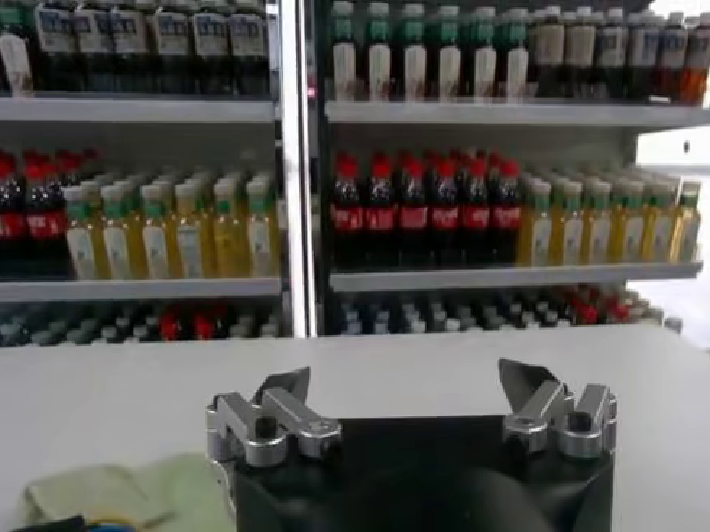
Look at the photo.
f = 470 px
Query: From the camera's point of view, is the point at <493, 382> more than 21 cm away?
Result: yes
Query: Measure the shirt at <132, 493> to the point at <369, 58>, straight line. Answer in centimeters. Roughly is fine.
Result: 89
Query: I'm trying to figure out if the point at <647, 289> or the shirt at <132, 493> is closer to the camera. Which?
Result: shirt at <132, 493>
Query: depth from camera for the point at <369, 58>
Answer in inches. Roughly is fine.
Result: 39
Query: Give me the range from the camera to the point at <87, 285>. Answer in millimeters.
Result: 1028
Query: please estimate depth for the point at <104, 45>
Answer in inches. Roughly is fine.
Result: 38
